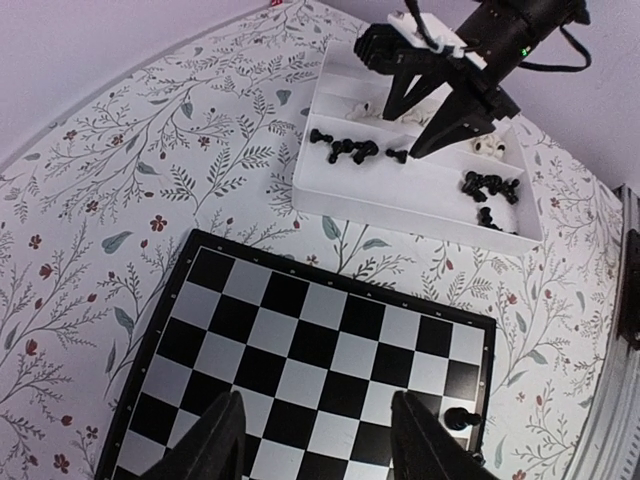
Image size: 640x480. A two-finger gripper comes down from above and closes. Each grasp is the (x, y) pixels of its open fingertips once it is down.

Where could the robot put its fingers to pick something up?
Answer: [[458, 382], [462, 456]]

